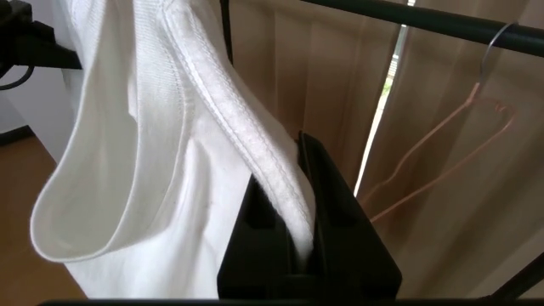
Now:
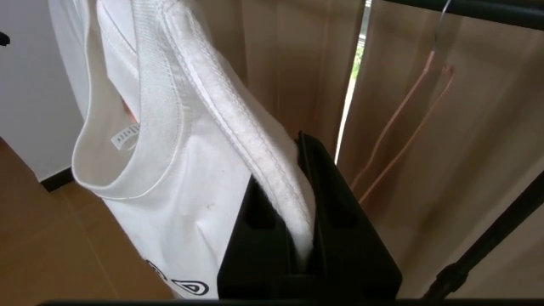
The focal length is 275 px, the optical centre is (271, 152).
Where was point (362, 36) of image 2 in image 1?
[395, 56]
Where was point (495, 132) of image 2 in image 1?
[532, 162]
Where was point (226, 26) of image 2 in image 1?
[257, 40]
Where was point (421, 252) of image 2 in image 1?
[443, 279]
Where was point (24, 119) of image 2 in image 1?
[59, 118]
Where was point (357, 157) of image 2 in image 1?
[382, 177]
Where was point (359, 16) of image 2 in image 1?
[394, 39]
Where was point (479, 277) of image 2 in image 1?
out of view
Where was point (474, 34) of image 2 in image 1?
[515, 63]
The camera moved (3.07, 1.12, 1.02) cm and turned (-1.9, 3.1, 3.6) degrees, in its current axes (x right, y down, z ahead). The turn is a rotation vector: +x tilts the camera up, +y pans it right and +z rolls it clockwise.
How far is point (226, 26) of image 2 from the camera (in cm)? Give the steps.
Same point in image 1: (257, 40)
Lens distortion: small
Corrected for the turn = (257, 40) rotated by (1.9, -3.1, -3.6) degrees = (234, 30)
Shift in x = 234 − 226 = 8 px, too small to triangulate
Estimated depth ≈ 98.3 cm
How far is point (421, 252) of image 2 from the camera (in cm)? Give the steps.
Same point in image 1: (443, 279)
Lens distortion: small
Corrected for the turn = (443, 279) rotated by (1.9, -3.1, -3.6) degrees = (428, 254)
Shift in x = 428 − 421 = 7 px, too small to triangulate
Estimated depth ≈ 89.0 cm
